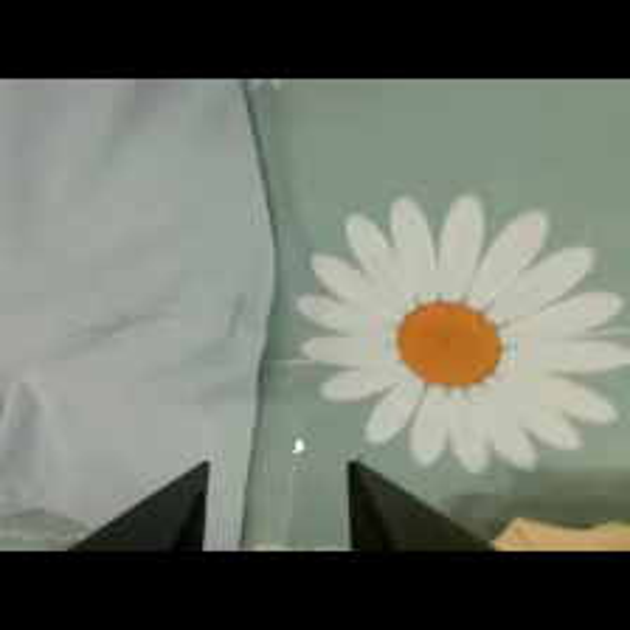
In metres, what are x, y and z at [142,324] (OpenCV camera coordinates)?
(-0.062, -0.012, 0.303)

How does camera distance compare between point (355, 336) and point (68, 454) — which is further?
point (68, 454)

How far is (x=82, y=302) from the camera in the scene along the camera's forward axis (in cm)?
31.2

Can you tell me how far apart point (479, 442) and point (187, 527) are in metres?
0.15

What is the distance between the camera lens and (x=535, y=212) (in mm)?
209

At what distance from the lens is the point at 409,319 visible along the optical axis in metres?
0.24

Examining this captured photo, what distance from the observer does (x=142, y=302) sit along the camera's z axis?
0.30 m

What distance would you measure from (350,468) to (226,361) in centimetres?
11.4

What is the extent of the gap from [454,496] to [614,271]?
0.394 ft

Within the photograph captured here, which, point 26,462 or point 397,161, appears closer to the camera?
point 397,161

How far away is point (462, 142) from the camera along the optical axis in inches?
8.23

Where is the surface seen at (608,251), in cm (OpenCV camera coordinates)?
(10.7, -3.2, 20.7)

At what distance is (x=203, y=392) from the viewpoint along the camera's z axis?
0.31 meters

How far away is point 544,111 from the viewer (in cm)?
19.7

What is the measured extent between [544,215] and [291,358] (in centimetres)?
11.5

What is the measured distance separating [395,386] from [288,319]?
0.170ft

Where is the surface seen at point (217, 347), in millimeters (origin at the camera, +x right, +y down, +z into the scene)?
(-25, -1, 290)

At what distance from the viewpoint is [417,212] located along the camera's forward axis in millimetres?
224

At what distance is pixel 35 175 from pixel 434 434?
0.21 meters

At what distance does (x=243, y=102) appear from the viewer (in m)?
0.23
